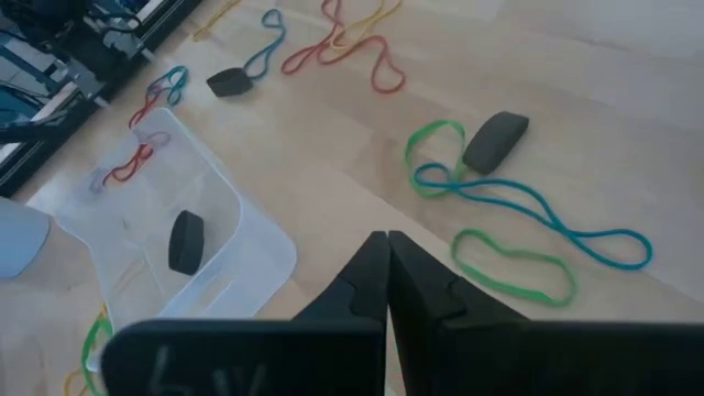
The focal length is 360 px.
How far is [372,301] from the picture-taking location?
0.066 metres

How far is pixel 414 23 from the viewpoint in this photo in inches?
14.28

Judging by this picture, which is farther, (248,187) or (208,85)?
(208,85)

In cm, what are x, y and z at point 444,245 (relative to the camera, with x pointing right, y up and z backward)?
(6.4, -3.3, -24.2)

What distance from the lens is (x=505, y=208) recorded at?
237mm

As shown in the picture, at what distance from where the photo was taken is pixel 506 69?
0.289 meters

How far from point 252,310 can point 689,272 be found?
27.2 centimetres

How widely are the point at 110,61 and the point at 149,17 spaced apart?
4.66 inches

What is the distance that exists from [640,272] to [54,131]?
2.443ft

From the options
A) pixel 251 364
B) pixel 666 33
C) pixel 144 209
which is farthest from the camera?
pixel 144 209

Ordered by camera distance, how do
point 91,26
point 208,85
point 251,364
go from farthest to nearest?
point 91,26 > point 208,85 > point 251,364

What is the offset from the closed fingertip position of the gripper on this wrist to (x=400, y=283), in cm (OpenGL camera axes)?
(0.2, -0.2, 2.4)

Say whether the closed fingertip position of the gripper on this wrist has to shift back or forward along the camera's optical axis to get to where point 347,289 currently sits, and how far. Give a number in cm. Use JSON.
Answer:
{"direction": "back", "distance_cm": 3.9}

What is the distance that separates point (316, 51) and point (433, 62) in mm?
149

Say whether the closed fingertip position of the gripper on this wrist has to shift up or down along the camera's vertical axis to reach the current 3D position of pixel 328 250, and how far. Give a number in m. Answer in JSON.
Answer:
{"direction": "down", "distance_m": 0.023}

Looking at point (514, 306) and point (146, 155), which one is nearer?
point (514, 306)

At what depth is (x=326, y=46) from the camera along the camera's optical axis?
1.336 ft

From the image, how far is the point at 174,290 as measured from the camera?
0.324 metres

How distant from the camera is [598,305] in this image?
0.192 meters

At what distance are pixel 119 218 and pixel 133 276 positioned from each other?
94 mm

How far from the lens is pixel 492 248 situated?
229 mm

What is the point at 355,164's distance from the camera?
0.307 m

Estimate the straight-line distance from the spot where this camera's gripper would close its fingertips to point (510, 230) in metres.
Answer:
0.152

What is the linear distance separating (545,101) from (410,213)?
0.129 meters

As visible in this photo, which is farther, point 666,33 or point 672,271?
point 666,33

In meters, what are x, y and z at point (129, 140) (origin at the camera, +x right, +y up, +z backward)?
(-0.305, 0.078, -0.489)

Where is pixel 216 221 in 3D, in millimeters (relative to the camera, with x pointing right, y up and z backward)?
(-129, -24, -343)
